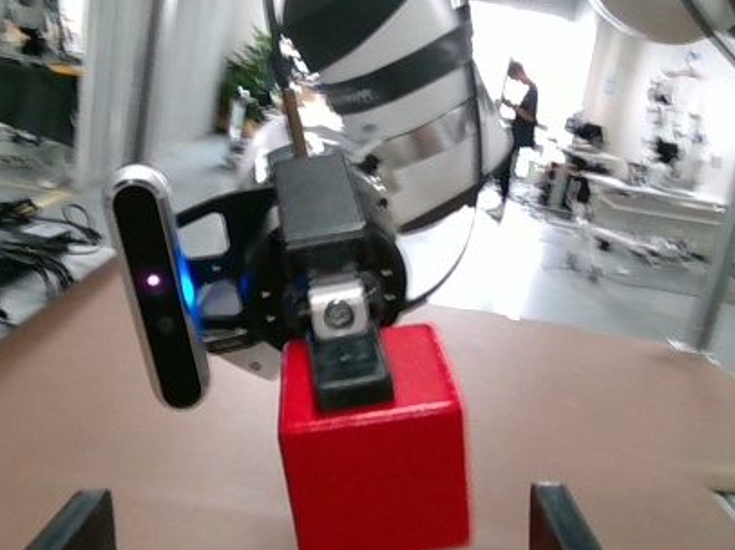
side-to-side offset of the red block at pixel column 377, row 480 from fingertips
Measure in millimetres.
Roughly 13 mm right.

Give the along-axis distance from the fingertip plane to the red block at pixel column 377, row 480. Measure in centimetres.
9.2 cm from the fingertips.

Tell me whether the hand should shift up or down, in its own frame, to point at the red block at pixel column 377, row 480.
Move down.

